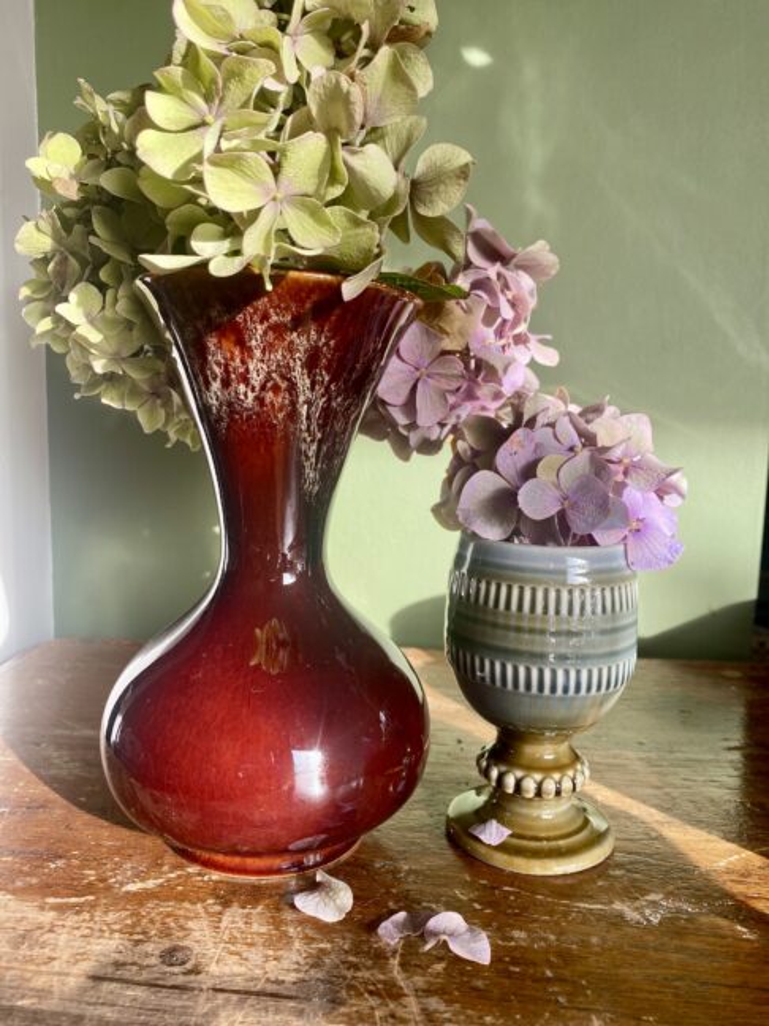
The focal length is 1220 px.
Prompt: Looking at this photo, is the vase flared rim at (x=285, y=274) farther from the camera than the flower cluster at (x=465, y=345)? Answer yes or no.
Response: No

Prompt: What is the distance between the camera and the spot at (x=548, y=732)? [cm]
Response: Roughly 45.5 centimetres

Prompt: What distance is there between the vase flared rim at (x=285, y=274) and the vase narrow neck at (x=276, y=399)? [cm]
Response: Roughly 4.3 centimetres

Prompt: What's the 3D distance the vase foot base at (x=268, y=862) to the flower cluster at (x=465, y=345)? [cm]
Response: Roughly 20.4 centimetres

